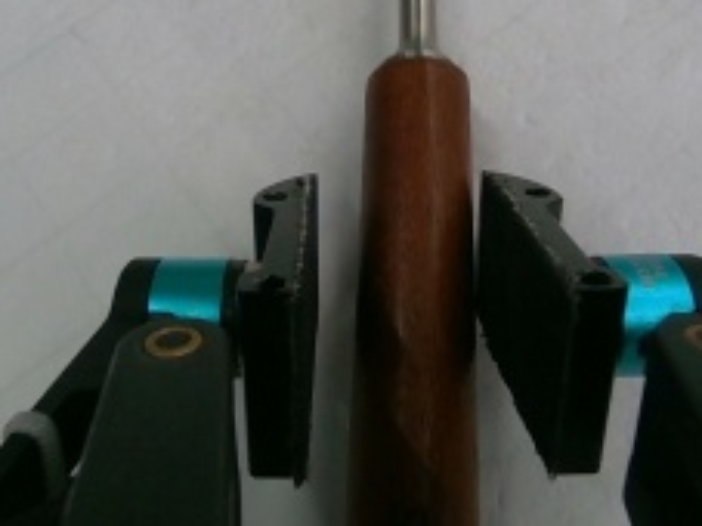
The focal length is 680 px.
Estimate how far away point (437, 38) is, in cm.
13.1
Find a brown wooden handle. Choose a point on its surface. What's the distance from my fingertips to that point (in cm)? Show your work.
Where the fingertips would meet: pixel (385, 244), depth ≈ 11.2 cm
Brown wooden handle: pixel (415, 428), depth ≈ 8.0 cm
Ahead = object depth - fingertip depth = 8.0 - 11.2 = -3.2 cm
Right of the fingertips ≈ 0.1 cm
Down from the fingertips ≈ 2.0 cm
Total distance = √(ahead² + right² + down²) = √((-3.2)² + 0.1² + 2.0²) = 3.8 cm
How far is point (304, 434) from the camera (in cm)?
8.0
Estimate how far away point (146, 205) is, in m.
0.125
